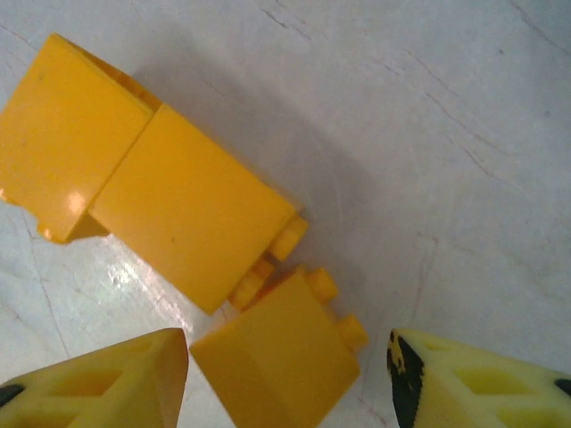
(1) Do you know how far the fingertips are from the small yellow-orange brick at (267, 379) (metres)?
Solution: Roughly 0.015 metres.
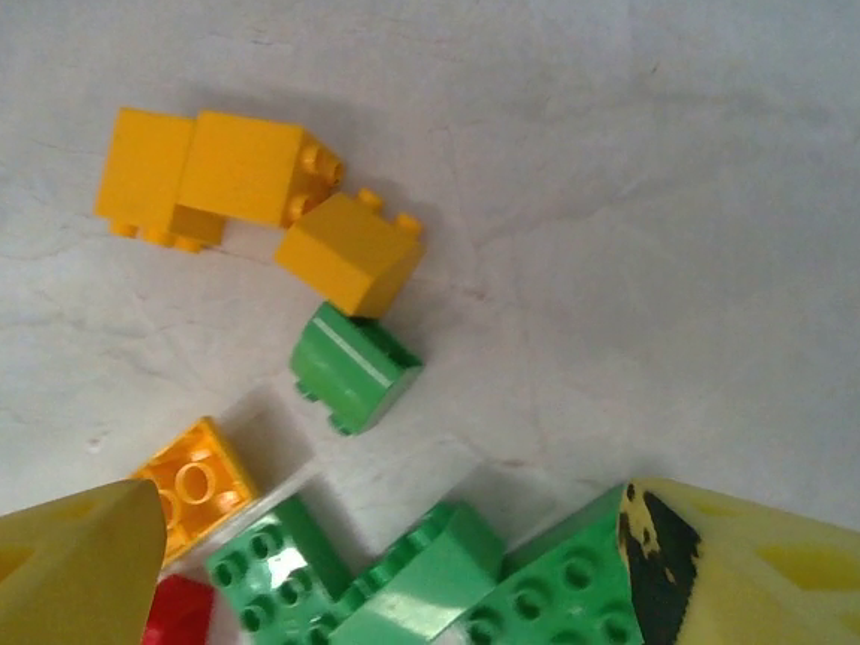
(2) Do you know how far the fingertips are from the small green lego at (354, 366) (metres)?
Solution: Roughly 0.078 metres.
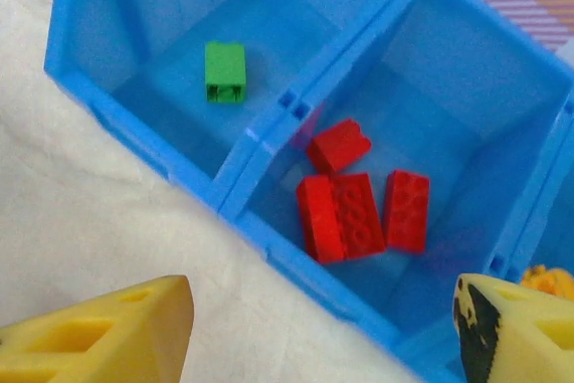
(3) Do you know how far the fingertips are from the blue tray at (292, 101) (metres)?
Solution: Roughly 0.155 metres.
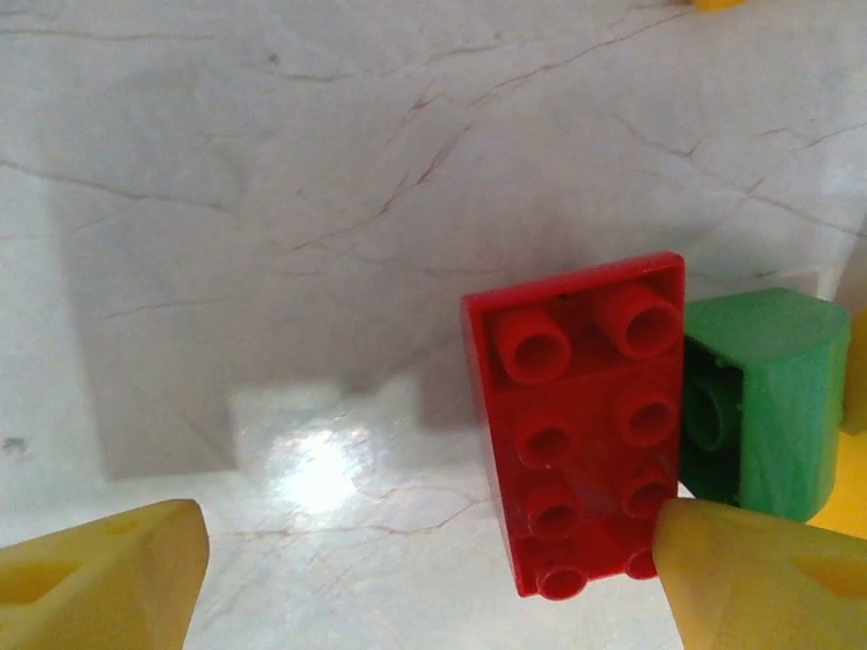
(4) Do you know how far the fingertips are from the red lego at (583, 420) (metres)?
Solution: Roughly 0.032 metres.
